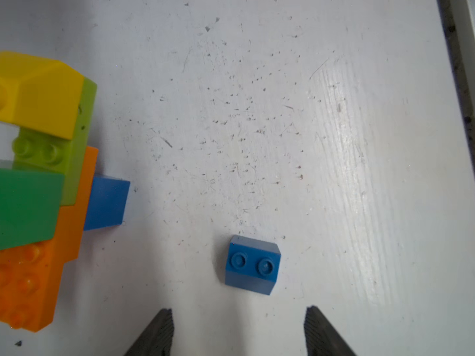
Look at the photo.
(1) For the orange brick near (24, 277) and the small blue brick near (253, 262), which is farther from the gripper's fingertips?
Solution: The orange brick.
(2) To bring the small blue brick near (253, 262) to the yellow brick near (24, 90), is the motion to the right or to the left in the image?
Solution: Left.
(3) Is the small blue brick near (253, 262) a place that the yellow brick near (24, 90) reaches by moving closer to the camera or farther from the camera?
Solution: Farther.
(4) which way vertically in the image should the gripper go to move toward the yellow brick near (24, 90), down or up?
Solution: Up.
